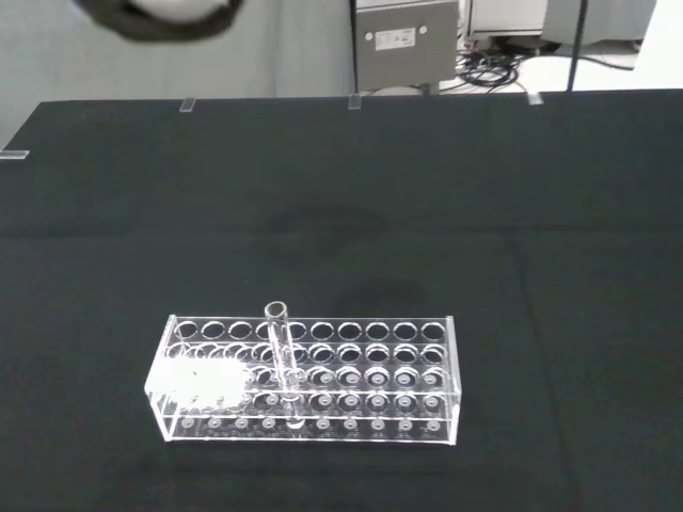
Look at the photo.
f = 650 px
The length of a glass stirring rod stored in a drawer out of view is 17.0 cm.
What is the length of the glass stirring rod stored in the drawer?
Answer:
The glass stirring rod is 17.0 cm long.
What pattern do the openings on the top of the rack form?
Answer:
Rows of circular holes
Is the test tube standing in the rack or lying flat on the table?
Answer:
The test tube is standing in the rack, leaning slightly.
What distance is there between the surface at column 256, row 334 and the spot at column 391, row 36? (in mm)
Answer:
1654 mm
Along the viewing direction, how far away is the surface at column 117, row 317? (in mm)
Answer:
679 mm
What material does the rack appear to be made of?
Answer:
Clear plastic, possibly acrylic
